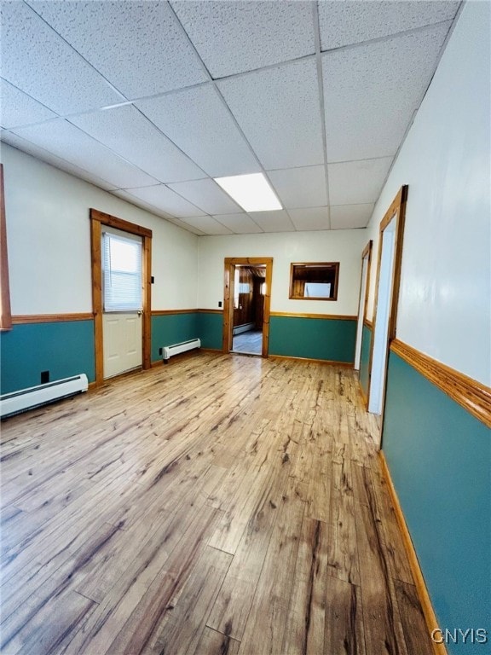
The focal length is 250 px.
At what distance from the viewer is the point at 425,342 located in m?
1.28

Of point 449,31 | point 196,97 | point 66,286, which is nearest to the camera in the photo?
point 449,31

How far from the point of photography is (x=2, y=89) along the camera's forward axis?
1653mm

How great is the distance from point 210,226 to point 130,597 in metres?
4.88

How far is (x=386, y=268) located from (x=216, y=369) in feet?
9.89

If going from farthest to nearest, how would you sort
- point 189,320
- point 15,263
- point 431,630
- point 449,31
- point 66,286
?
point 189,320 > point 66,286 > point 15,263 > point 449,31 > point 431,630

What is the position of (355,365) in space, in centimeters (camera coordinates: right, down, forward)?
(207, 72, 468)

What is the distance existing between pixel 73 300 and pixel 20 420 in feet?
4.54

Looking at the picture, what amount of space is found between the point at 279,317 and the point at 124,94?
409 centimetres

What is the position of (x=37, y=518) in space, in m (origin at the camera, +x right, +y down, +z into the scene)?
(-1.16, 1.07, 1.38)

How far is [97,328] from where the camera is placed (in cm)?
332

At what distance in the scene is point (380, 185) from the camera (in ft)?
9.39

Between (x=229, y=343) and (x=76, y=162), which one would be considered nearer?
(x=76, y=162)

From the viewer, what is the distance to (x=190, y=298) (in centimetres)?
546

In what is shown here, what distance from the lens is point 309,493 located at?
63.7 inches

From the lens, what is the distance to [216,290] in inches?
220

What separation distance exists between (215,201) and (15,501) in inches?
143

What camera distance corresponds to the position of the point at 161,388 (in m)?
3.41

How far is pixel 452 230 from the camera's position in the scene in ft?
3.47

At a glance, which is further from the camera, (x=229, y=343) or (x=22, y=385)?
(x=229, y=343)

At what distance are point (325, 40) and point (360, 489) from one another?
2611 mm

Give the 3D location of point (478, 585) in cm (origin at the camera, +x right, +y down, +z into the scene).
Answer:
(67, 74, 71)
